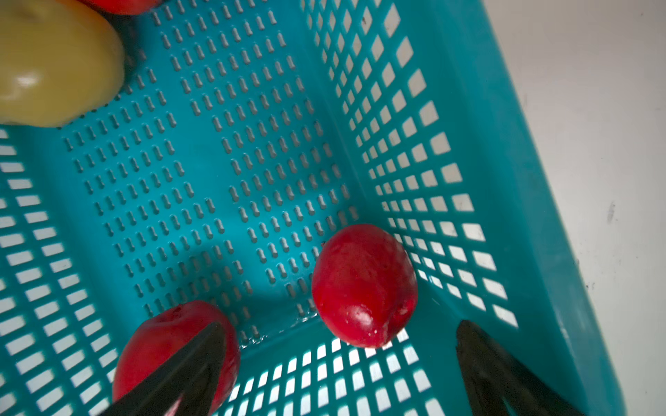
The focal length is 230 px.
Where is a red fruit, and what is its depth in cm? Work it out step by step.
Location: (364, 279)
Endpoints: (325, 323), (403, 248)
Size in the image = sqrt((403 - 325)**2 + (323 - 248)**2) = 108 px
Physical size ~ 5.5 cm
Depth = focal length * physical size / size in the image = 230 * 5.5 / 108 = 11.7 cm
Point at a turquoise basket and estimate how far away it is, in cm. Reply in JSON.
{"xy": [292, 120], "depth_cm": 16.4}
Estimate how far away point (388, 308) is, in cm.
11.3
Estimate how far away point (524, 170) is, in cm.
6.3
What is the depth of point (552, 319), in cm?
6.7
